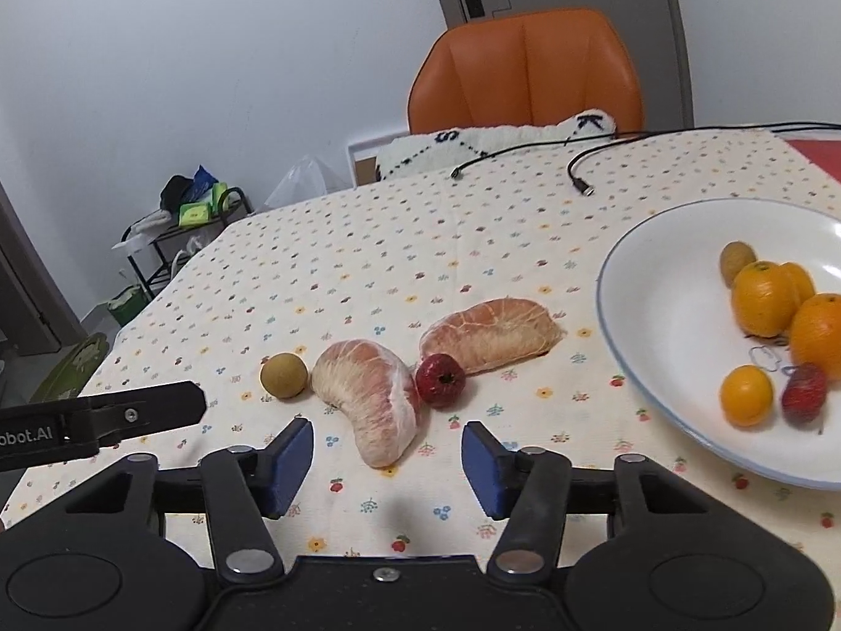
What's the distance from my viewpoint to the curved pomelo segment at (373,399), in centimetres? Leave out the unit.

22

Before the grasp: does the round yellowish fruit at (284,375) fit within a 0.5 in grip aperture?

No.

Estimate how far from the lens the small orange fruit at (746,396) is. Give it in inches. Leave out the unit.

6

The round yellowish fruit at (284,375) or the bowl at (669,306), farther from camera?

round yellowish fruit

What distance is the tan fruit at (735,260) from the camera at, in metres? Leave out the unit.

0.20

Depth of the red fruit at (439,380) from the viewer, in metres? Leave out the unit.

0.22

